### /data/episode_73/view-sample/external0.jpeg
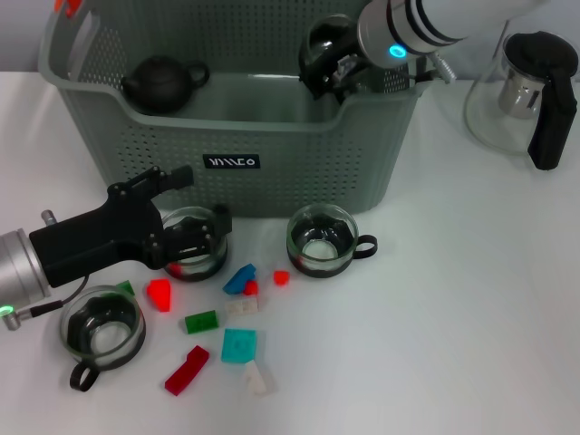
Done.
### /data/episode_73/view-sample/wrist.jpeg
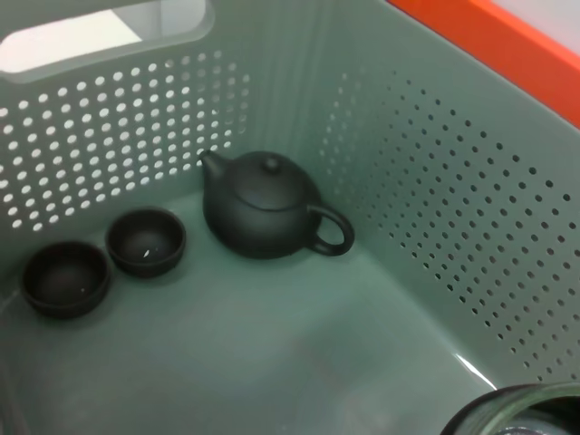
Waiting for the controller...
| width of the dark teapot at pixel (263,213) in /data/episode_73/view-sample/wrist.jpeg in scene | 8 centimeters |
